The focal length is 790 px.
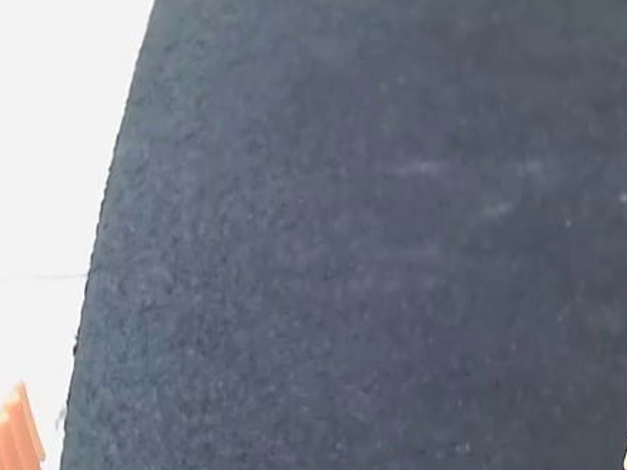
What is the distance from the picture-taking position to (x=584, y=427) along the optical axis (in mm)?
335

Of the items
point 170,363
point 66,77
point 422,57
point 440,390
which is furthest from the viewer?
point 66,77

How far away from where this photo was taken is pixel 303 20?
19.10 inches

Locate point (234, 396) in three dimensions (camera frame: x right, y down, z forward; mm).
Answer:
(-38, 77, 370)

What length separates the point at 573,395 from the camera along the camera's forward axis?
0.34m

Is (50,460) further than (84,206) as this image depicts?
No

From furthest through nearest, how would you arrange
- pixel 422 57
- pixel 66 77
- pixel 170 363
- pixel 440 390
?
pixel 66 77
pixel 422 57
pixel 170 363
pixel 440 390

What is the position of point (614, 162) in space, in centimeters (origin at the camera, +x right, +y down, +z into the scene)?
(16.3, -4.1, 40.0)

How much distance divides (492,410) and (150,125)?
25.8 centimetres

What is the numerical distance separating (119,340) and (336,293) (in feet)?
0.38

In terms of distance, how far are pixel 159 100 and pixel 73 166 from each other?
0.222 ft

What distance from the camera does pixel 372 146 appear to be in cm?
42.8

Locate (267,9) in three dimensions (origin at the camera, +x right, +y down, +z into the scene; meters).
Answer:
(-0.030, -0.148, 0.496)

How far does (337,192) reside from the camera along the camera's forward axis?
0.42 metres

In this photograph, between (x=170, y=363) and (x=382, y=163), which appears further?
(x=382, y=163)

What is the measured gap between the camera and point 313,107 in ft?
1.47

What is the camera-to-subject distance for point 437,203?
0.40 metres

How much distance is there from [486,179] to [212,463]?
201 mm

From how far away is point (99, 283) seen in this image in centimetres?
41.3

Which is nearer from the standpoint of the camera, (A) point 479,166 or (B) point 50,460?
(B) point 50,460

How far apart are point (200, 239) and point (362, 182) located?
91 mm

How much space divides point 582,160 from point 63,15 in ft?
1.26

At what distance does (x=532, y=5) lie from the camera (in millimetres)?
465
